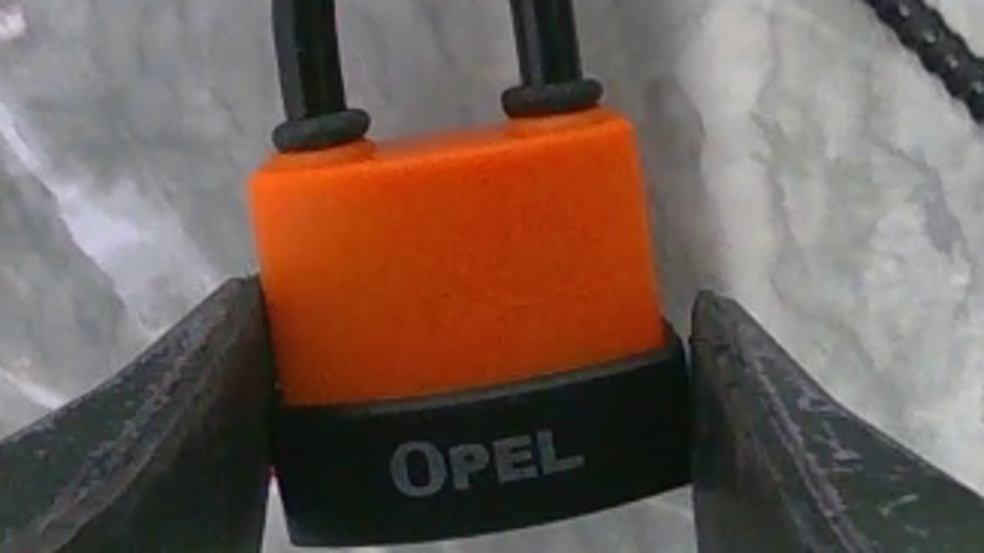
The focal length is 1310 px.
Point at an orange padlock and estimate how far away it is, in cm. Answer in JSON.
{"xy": [457, 246], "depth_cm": 13.4}
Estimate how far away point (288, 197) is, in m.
0.13
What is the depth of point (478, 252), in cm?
13.4
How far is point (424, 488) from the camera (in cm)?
13.3
